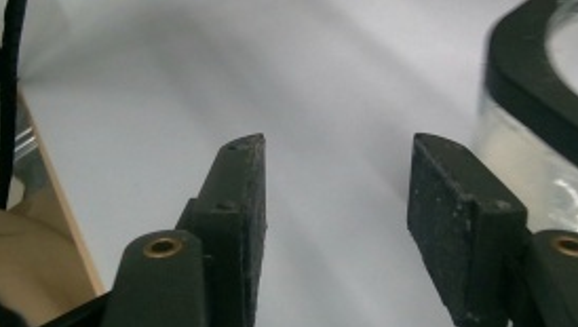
Relative to the camera, the surface at 188,66 sits at a depth of 11.1 inches.
Between the surface at 176,108 and the surface at 412,273, the nearer to the camera turns out to be the surface at 412,273.
The surface at 503,319 sits 2.9 inches from the camera.
Relative to the camera, the surface at 72,13 sits at a depth of 13.6 inches.
